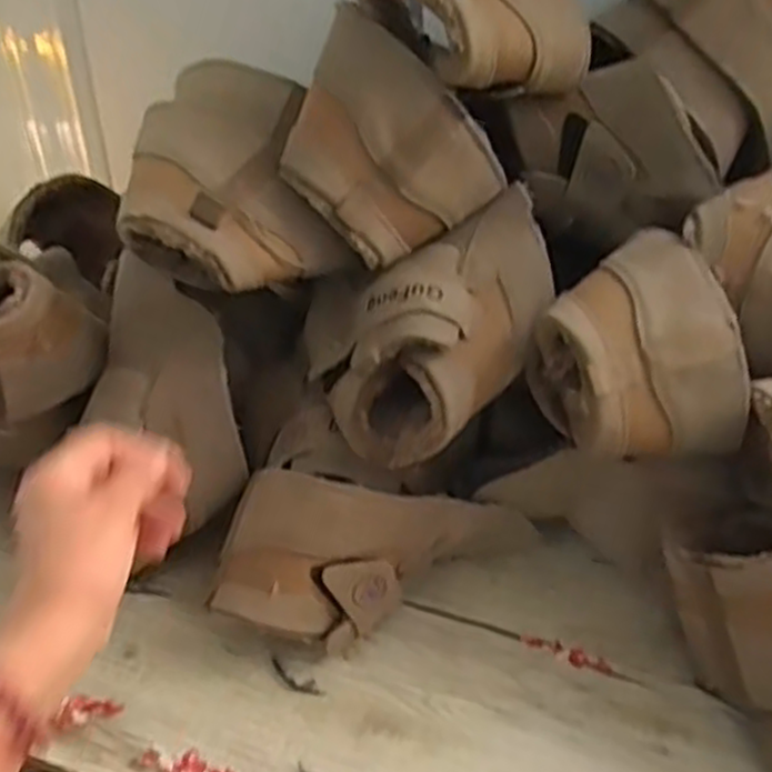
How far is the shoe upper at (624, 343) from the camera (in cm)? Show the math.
Edges: (644, 229), (643, 459)
Physical size ≈ 14.9 cm
Apparent size = √((644 - 643)² + (459 - 229)²) = 230 px
Focal length ≈ 840 px
Distance from the camera = focal length × physical size / apparent size = 840 × 14.9 / 230 = 54.4 cm
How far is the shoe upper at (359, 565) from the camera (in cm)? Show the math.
Edges: (242, 494), (533, 543)
Physical size ≈ 21.0 cm
Apparent size = √((533 - 242)² + (543 - 494)²) = 295 px
Distance from the camera = focal length × physical size / apparent size = 840 × 21.0 / 295 = 59.8 cm
